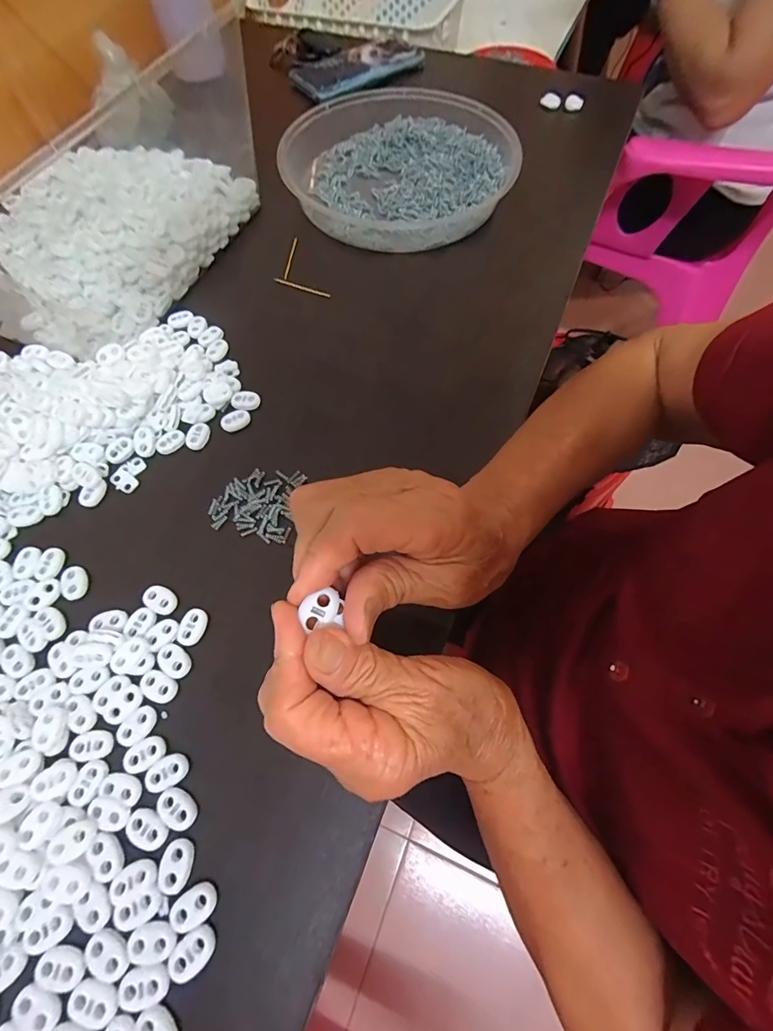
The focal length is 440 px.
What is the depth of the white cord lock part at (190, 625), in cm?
27.5
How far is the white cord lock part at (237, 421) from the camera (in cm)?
33.9
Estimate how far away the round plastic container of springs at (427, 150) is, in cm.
45.0
